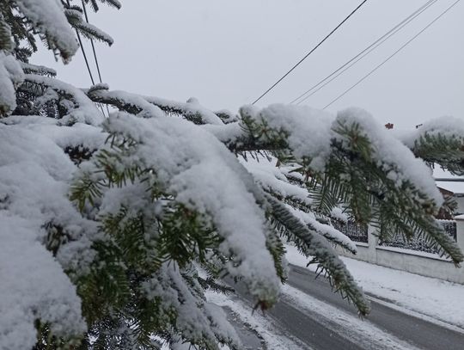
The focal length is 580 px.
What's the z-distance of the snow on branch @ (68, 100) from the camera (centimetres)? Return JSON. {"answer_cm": 190}
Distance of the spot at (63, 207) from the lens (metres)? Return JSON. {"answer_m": 1.04}
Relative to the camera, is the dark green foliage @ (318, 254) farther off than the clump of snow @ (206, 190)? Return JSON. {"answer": true}
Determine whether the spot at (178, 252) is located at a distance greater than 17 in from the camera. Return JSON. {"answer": true}
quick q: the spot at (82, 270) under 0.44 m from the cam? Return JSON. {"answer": false}
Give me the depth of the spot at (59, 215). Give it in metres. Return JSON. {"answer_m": 1.03}
